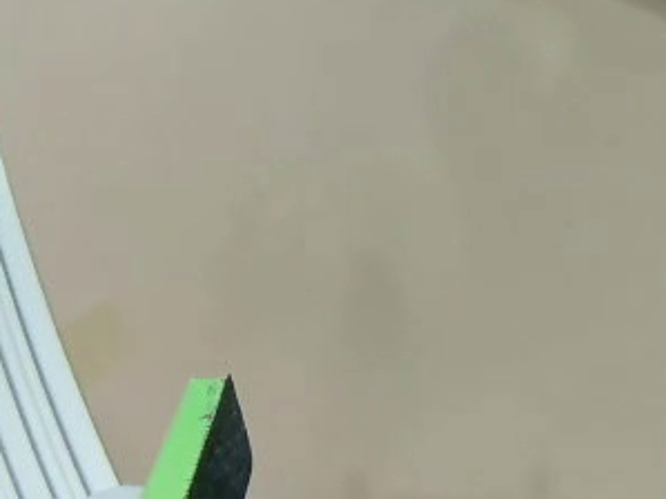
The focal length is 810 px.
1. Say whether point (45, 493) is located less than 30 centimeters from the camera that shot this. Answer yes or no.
No.
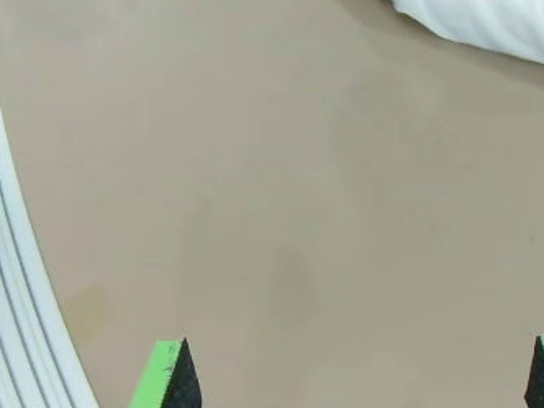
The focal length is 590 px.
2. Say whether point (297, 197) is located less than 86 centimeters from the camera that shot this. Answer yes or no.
Yes.
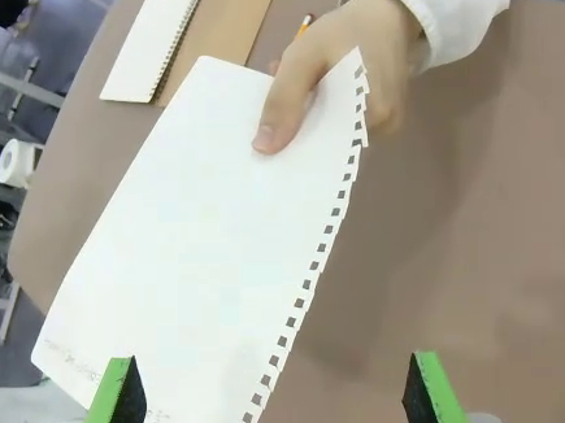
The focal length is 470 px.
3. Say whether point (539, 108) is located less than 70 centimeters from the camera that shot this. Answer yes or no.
Yes.
